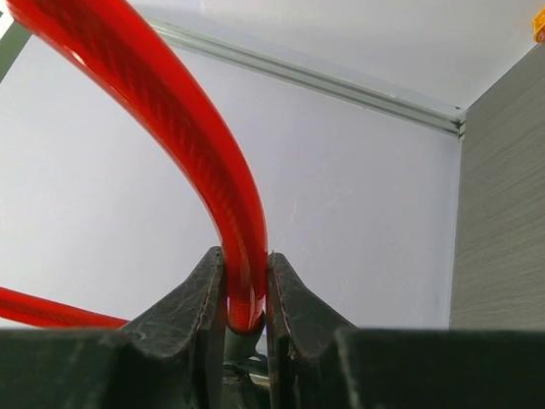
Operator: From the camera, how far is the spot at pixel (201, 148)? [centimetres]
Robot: 8.7cm
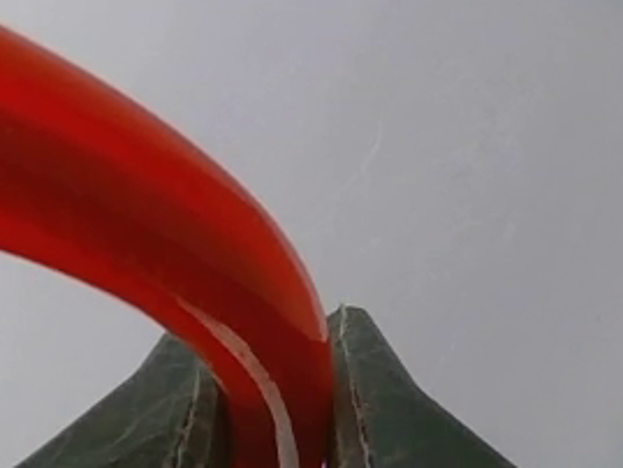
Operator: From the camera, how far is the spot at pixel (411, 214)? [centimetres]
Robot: 80.7cm
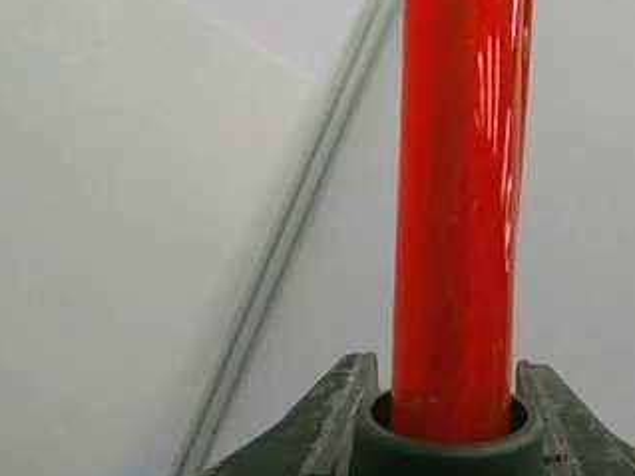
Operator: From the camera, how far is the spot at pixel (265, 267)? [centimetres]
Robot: 107.9cm
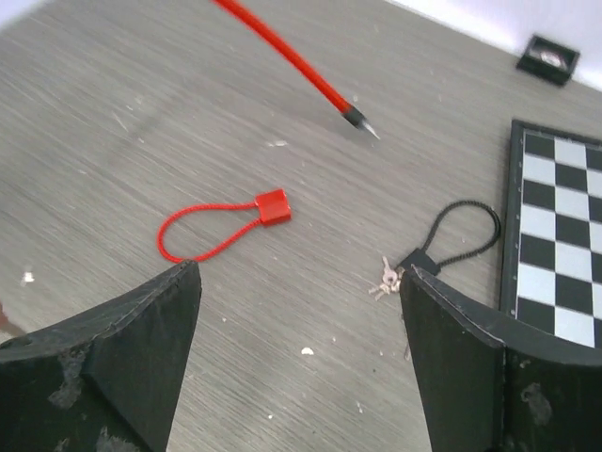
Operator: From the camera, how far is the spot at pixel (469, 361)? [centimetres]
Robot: 8.6cm
